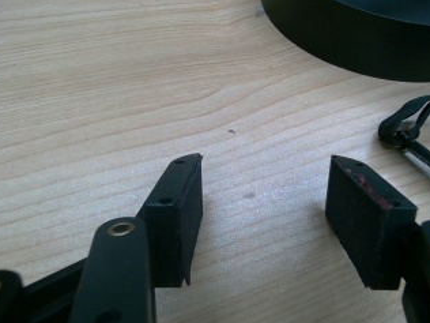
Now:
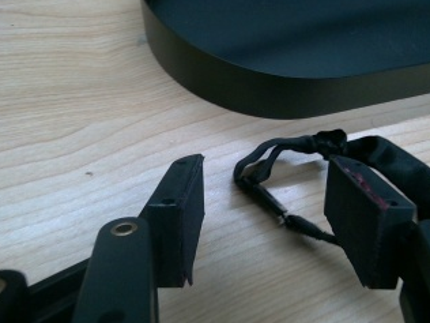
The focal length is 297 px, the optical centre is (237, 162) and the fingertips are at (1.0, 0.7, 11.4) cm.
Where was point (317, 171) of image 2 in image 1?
out of view
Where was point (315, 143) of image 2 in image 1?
out of view
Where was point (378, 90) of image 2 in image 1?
out of view
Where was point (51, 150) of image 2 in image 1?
[192, 110]
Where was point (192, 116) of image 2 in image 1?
[322, 79]
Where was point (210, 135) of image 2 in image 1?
[344, 97]
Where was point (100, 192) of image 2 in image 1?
[244, 149]
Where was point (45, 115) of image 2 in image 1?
[182, 79]
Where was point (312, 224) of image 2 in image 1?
out of view
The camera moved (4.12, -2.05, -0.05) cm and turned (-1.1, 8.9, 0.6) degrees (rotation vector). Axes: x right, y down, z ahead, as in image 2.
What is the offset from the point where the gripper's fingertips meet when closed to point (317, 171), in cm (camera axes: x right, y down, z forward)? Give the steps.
In image 1: out of view, so can't triangulate
Depth ≈ 14.2 cm
Right of the camera = (x - centre x) × depth / focal length = (317 - 237) × 14.2 / 297 = 3.8 cm
Down from the camera = (y - centre y) × depth / focal length = (171 - 162) × 14.2 / 297 = 0.4 cm
Offset = (right, down, depth) - fingertips = (3.8, 0.4, 14.2) - (1.0, 0.7, 11.4) = (2.8, -0.3, 2.8) cm
Between the fingers? no
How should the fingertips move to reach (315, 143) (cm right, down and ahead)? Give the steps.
In image 1: out of view, so can't triangulate
Depth ≈ 11.8 cm
Right of the camera = (x - centre x) × depth / focal length = (315 - 237) × 11.8 / 297 = 3.1 cm
Down from the camera = (y - centre y) × depth / focal length = (143 - 162) × 11.8 / 297 = -0.8 cm
Offset = (right, down, depth) - fingertips = (3.1, -0.8, 11.8) - (1.0, 0.7, 11.4) = (2.1, -1.5, 0.4) cm
Between the fingers? maybe
